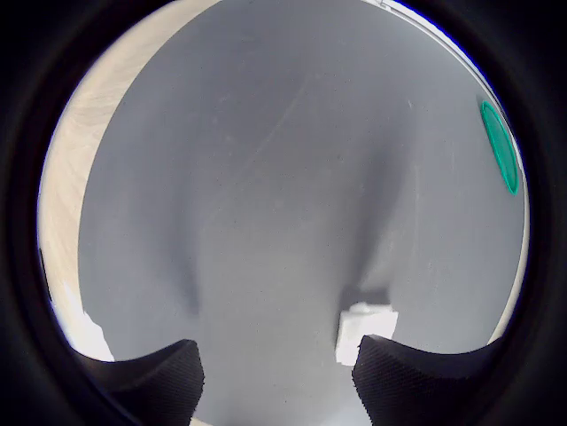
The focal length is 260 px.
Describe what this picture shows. A round wide-angle view looks down on a grey surface, with two dark gripper jaws at the bottom, a white blocky object by the right one, a green oval object near the right edge, and a pale wood-like area on the left.
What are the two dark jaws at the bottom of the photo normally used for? They are used for gripping and picking up objects.
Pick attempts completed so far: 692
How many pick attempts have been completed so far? 692 pick attempts
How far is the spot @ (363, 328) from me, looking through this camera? In camera coordinates, the spot @ (363, 328) has a depth of 89 mm.
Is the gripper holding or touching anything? Nothing is held between the jaws, but a small white blocky object is right by the right jaw and may be touching it.
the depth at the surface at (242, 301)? The surface at (242, 301) sits 99 mm from the camera.
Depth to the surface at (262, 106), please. The surface at (262, 106) lies at roughly 98 mm from the camera.
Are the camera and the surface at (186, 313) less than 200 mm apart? Yes
